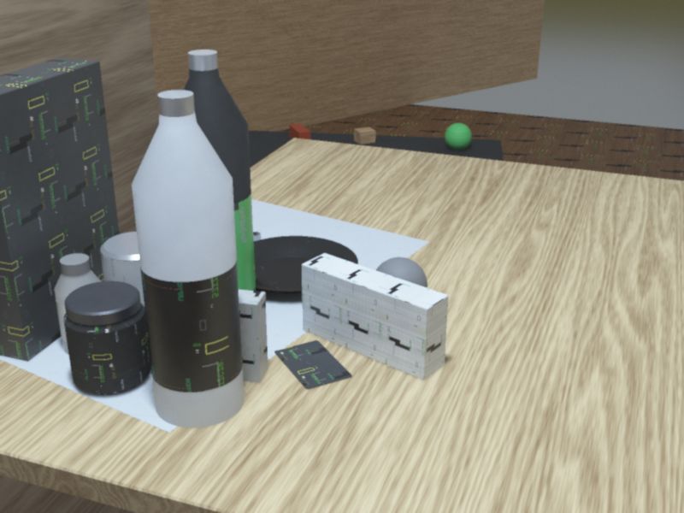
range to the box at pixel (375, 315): 909 millimeters
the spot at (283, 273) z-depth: 1122 millimeters
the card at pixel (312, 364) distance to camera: 922 millimeters
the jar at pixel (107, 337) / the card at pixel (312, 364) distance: 218 millimeters
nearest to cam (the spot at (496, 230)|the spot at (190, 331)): The spot at (190, 331)
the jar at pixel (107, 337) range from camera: 837 millimeters
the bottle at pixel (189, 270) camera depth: 751 millimeters
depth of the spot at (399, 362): 908 millimeters
